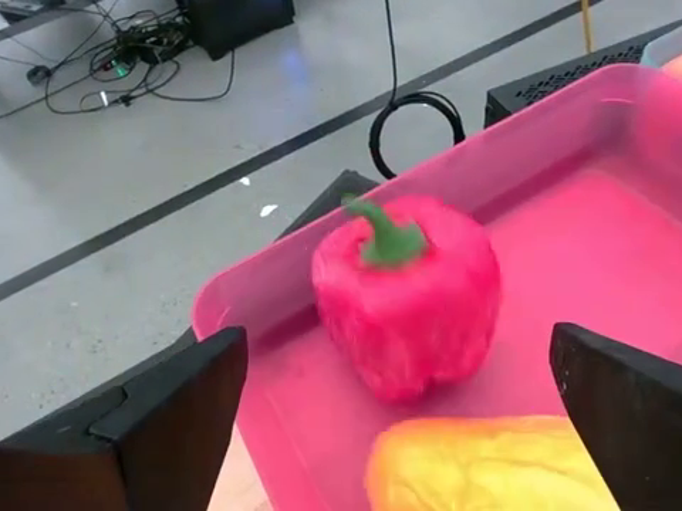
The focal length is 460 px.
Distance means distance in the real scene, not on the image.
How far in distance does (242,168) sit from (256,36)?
2.712 ft

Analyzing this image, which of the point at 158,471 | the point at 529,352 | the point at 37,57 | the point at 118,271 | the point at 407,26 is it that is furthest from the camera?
the point at 37,57

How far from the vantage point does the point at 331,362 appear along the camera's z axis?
8.99 inches

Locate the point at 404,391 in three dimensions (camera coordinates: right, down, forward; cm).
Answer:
(2.6, 5.5, 18.6)

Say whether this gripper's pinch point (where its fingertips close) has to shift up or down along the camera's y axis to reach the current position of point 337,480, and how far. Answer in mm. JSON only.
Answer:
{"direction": "down", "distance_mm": 75}

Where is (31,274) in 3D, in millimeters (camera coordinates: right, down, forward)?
(-949, 60, 1433)

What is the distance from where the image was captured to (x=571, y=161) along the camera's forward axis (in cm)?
26.0

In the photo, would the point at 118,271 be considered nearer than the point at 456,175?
No

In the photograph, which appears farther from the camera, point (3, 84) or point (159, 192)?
point (3, 84)

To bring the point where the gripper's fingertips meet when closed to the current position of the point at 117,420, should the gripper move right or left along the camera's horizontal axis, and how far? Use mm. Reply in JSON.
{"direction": "left", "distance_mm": 45}

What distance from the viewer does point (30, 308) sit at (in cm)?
136.0

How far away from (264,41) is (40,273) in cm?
128.6

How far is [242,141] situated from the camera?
163.7 cm

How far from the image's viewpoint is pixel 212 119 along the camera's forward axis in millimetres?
1740

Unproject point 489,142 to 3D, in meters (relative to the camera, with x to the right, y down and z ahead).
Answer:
(0.071, -0.054, 0.219)

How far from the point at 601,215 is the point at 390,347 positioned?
161mm

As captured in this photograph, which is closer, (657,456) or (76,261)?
(657,456)

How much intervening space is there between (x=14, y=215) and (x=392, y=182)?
5.918ft

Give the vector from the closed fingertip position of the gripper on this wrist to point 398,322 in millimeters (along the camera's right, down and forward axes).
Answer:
(7, 3, 52)

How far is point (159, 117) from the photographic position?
5.930 feet

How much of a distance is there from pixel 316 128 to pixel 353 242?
1.506 metres

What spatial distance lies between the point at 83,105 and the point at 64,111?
0.256 ft

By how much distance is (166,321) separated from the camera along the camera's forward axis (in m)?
1.251

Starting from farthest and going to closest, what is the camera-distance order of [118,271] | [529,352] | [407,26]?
[407,26]
[118,271]
[529,352]

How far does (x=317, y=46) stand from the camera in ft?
6.331

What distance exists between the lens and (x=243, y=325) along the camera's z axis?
0.700ft

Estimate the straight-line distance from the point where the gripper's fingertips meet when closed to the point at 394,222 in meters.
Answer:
0.076
